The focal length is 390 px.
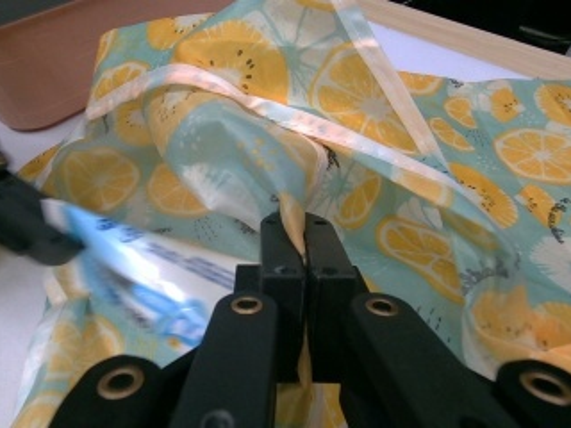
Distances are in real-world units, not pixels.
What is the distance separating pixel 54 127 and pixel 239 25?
0.200 m

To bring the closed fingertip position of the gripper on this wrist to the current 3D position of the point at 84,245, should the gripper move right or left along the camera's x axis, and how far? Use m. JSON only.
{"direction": "left", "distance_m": 0.083}

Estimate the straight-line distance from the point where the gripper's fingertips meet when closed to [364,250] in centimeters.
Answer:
7.7

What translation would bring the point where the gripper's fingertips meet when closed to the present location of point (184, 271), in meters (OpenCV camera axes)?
(-0.038, 0.016, 0.034)

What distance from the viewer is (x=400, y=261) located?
0.579 feet

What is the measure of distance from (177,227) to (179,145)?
73 mm

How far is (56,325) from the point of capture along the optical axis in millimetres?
158

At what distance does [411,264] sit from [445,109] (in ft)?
0.452

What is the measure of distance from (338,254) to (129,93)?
0.372 feet

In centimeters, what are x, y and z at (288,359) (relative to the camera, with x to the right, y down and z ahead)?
(0.0, 2.9, 7.7)

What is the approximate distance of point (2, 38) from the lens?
8.22 inches

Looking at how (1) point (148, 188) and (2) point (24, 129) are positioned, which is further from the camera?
(2) point (24, 129)

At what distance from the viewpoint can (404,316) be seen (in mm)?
68

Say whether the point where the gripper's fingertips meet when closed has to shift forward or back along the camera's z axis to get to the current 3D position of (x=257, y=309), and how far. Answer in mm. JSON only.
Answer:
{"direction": "back", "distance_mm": 45}

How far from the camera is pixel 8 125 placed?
25.8cm

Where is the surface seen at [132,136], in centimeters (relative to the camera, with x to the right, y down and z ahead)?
(-7.1, -3.6, 17.5)

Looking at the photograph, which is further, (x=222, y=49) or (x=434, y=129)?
(x=434, y=129)

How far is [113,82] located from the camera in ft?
0.516

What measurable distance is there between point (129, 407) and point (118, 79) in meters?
0.143

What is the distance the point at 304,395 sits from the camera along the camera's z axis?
7.8 cm

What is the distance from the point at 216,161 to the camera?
123 mm

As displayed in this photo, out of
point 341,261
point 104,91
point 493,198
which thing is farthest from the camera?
point 493,198

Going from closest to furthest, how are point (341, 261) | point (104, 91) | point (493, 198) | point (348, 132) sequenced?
point (341, 261) → point (348, 132) → point (104, 91) → point (493, 198)

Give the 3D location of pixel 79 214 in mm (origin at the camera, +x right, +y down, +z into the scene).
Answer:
(-85, 0, 153)

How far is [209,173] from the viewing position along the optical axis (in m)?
0.128

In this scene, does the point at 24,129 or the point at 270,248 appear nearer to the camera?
the point at 270,248

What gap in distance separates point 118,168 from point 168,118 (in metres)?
0.072
